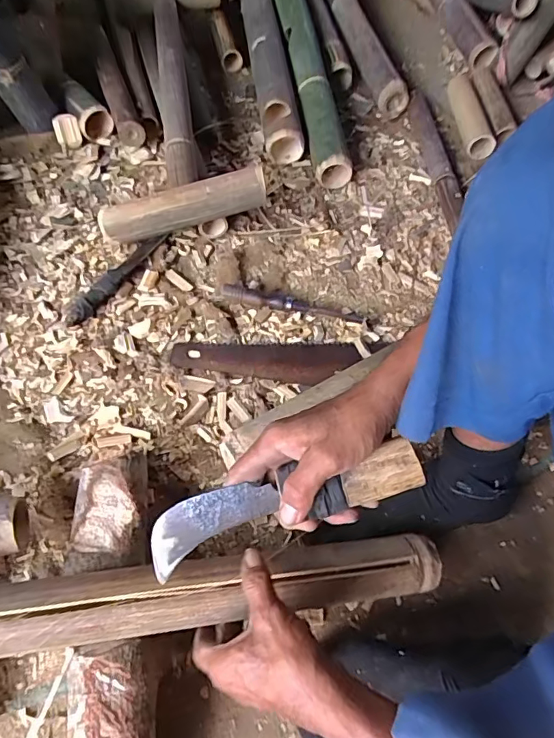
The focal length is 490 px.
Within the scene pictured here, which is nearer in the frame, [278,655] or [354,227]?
[278,655]

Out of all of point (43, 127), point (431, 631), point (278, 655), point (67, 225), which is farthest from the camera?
point (43, 127)

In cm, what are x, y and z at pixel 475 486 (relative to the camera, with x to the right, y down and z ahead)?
(19.9, 11.8, 49.1)

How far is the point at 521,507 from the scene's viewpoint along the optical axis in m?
0.606

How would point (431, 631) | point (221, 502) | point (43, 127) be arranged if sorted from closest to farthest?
point (221, 502) → point (431, 631) → point (43, 127)

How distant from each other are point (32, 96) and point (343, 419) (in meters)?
0.864

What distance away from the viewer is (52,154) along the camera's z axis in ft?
3.040

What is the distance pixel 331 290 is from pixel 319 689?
56.3 centimetres

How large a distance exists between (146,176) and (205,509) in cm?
71.9

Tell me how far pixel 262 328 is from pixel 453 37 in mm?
968

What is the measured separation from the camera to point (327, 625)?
513mm

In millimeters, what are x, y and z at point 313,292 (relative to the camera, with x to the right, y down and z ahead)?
(58, -121, 773)

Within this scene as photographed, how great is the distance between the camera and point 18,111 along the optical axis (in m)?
0.882

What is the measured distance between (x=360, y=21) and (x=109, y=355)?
37.87 inches

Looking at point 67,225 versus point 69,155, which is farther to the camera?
point 69,155

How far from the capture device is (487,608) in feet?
1.750

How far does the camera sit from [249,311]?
73.7cm

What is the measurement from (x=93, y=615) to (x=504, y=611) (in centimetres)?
42.2

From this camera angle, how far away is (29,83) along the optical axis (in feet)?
2.792

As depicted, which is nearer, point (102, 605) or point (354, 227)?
point (102, 605)

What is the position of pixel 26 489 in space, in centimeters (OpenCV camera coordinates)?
(-29.0, 14.0, 56.7)

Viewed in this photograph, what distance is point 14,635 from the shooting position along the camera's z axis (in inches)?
15.72

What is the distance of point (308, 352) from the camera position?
0.699 m
